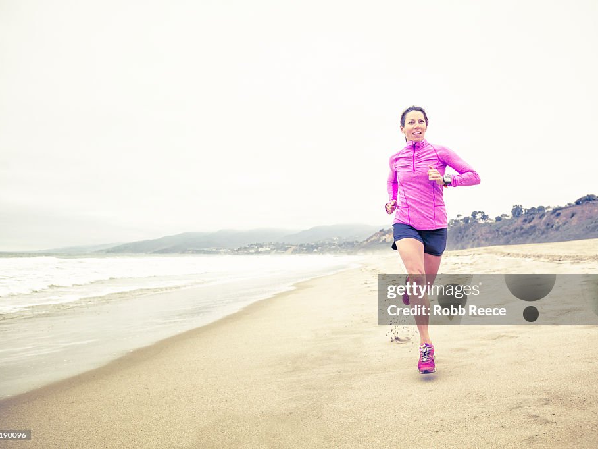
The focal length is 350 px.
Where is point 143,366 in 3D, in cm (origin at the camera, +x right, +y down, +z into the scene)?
(-183, 168, 424)

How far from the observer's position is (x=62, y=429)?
270cm

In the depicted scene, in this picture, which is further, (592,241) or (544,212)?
(544,212)

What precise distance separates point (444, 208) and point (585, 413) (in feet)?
6.18

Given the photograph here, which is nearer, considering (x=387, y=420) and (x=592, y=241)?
(x=387, y=420)

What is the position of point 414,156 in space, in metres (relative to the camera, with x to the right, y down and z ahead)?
(1.12, -0.66, 3.39)

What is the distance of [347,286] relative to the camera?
41.3 feet

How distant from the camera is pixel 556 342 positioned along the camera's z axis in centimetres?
339

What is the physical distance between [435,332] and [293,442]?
10.4ft

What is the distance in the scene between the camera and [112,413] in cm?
293

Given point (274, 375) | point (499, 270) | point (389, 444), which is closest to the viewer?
point (389, 444)

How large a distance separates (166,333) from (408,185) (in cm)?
483

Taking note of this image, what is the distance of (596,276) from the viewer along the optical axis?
5.99m

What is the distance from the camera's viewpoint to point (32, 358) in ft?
15.7

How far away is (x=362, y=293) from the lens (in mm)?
9665

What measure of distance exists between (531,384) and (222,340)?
4.10 meters

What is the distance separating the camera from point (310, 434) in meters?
2.27

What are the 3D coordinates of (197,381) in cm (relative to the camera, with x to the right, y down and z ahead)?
(-100, 156, 354)

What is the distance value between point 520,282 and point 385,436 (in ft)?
19.0

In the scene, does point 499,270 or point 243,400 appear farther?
point 499,270

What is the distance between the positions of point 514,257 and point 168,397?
14239mm

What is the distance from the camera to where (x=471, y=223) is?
67.2m

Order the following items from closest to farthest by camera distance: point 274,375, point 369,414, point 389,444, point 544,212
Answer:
point 389,444
point 369,414
point 274,375
point 544,212
